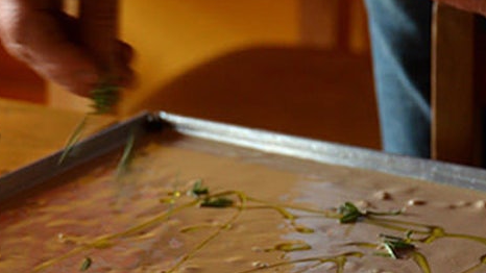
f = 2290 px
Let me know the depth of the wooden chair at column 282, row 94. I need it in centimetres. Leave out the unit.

221.8

